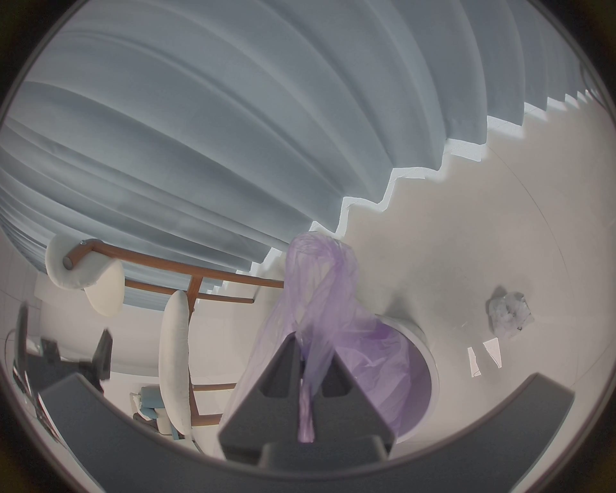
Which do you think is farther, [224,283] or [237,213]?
[224,283]

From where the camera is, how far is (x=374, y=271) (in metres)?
0.484

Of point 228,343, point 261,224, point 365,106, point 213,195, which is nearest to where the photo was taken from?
point 365,106

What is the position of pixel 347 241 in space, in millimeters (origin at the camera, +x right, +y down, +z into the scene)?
(145, -25, 579)

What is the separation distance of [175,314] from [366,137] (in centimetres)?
64.5

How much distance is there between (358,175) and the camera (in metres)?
0.404

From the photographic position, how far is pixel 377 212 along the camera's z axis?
52.7 cm

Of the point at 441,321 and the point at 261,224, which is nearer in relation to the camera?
the point at 441,321

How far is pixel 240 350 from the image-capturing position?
82.3cm

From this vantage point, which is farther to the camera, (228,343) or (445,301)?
(228,343)

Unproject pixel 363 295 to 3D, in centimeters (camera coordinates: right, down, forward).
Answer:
(17.4, 14.7, 48.7)

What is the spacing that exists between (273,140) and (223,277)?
1.308 ft

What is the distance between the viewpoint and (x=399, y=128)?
32.4 cm

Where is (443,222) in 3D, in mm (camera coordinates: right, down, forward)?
(379, -72, 375)

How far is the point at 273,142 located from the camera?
37.4 centimetres

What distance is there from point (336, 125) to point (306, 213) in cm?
25.2

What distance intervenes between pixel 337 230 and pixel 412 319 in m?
0.388

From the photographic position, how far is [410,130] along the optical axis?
311mm

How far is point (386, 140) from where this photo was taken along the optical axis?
386 mm

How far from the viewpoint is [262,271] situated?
867mm

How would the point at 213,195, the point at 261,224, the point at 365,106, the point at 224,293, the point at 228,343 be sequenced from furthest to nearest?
the point at 224,293 → the point at 228,343 → the point at 261,224 → the point at 213,195 → the point at 365,106

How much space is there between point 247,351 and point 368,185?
0.950 m

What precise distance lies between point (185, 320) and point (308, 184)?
482mm
